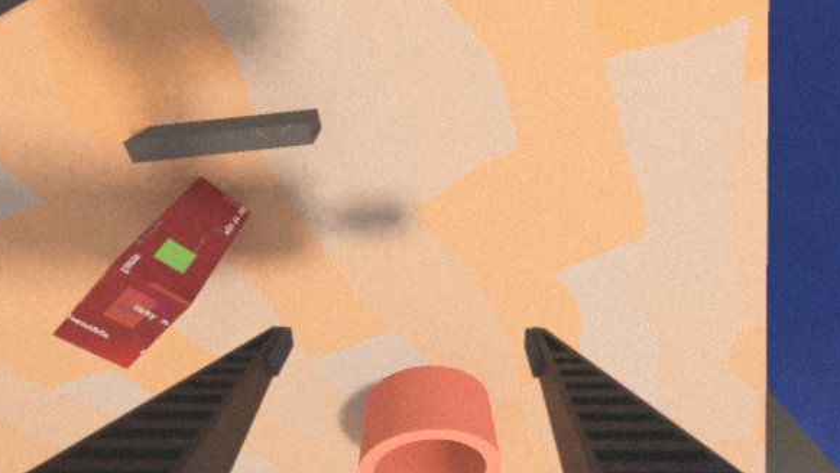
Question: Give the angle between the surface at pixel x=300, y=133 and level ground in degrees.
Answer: 0

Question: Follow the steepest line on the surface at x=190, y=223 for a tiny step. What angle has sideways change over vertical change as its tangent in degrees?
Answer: 0

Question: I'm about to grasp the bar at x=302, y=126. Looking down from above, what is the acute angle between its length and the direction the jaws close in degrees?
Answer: 5

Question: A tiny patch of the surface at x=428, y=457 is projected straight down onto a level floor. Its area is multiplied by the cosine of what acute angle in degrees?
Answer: 90

